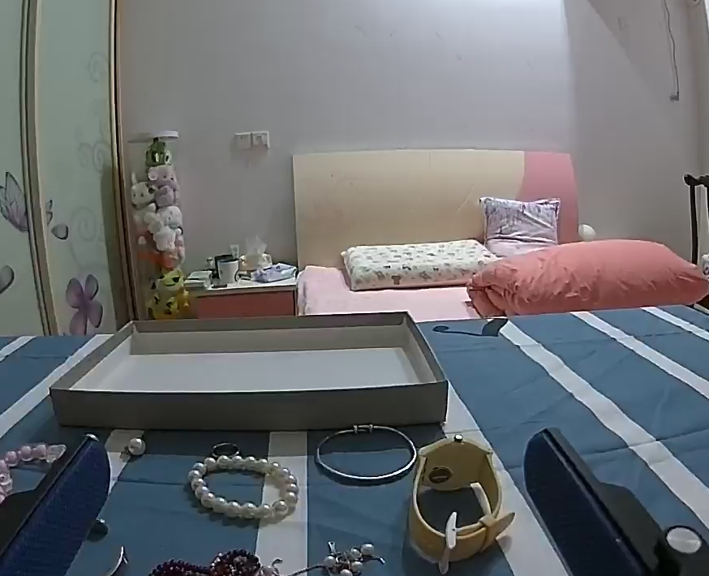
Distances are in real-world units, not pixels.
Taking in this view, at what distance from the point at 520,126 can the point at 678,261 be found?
1.363 m

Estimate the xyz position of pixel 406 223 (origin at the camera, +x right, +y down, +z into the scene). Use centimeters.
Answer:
(25.2, -31.3, 242.2)

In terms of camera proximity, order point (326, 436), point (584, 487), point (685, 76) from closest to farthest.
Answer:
point (584, 487), point (326, 436), point (685, 76)

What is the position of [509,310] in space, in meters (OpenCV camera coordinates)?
(0.453, 0.064, 1.412)

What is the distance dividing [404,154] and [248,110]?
79.3 centimetres

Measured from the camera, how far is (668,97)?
8.225ft

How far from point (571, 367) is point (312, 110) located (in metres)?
2.147

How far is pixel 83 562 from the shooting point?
0.213 metres

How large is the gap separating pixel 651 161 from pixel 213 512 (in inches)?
121.89

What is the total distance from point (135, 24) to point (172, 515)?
2621 mm

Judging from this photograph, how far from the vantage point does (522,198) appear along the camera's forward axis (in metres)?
2.446

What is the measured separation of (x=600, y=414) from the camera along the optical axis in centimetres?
36.8

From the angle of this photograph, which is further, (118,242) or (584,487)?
(118,242)

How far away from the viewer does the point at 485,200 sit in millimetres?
2386

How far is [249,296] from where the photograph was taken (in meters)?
2.153

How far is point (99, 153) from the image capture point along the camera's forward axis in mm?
2049

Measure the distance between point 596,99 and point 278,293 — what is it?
6.741 ft

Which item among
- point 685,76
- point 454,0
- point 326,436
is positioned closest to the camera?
point 326,436

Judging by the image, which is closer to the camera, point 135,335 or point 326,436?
point 326,436

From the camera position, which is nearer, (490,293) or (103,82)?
(490,293)

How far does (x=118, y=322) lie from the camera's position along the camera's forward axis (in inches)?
88.82

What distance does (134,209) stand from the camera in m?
2.179

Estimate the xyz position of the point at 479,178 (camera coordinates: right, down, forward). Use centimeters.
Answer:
(62.7, -54.4, 242.0)
